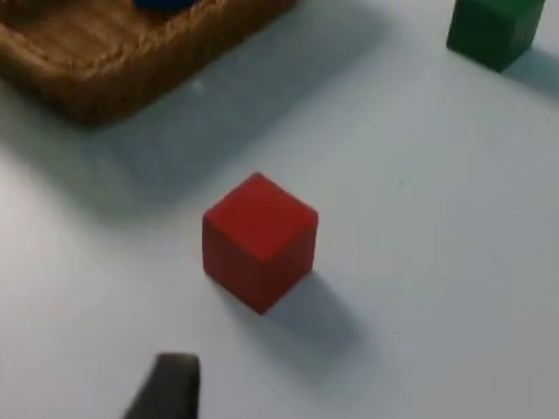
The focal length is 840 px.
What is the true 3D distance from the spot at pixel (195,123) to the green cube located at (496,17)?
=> about 0.237 metres
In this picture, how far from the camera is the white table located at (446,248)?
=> about 0.544 metres
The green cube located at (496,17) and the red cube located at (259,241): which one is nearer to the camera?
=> the red cube
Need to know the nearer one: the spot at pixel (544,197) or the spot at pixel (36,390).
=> the spot at pixel (36,390)
